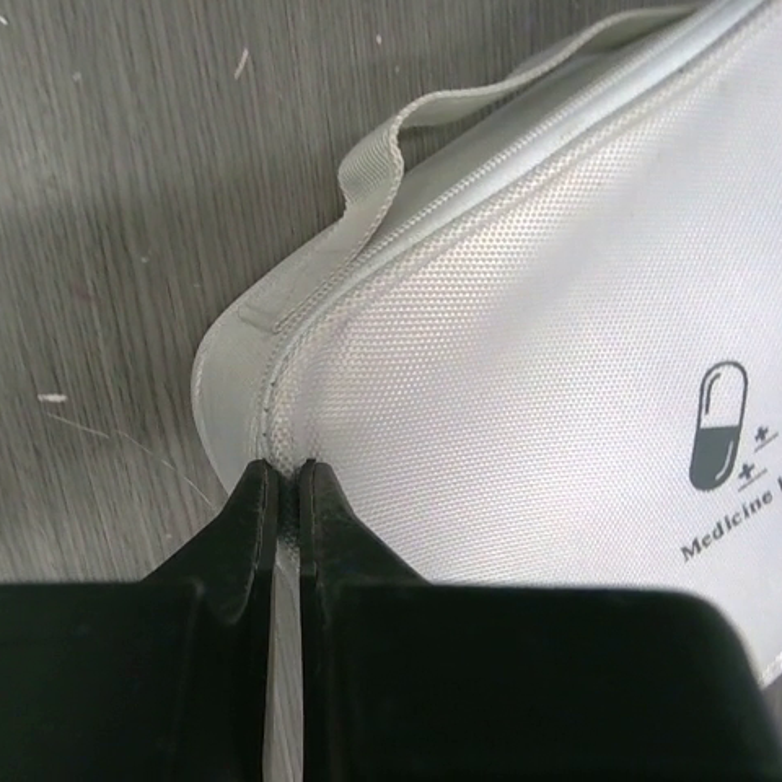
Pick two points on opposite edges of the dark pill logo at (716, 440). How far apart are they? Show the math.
Real span ~ 4.1 cm
Endpoints: (710, 489), (728, 360)
Span in the image = sqrt((728 - 710)**2 + (489 - 360)**2) = 130 px
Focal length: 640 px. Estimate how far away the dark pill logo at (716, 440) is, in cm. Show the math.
Distance = focal length * real span / span in the image = 640 * 4.1 / 130 = 20.2 cm
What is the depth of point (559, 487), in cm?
18.0
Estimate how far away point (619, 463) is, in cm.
18.5
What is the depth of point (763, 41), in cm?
16.2
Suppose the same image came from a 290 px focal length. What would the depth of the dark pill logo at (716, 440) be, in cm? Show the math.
Distance = focal length * real span / span in the image = 290 * 4.1 / 130 = 9.1 cm
